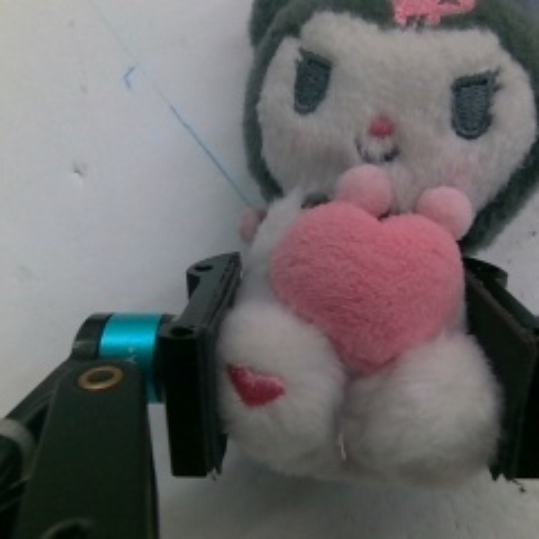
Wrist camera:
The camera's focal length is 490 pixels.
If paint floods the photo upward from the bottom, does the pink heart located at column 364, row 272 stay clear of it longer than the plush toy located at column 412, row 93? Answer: No.
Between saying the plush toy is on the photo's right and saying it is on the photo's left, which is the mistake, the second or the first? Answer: The second.
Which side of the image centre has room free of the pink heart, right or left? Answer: Left.
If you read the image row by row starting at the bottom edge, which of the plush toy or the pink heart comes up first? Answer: The pink heart.
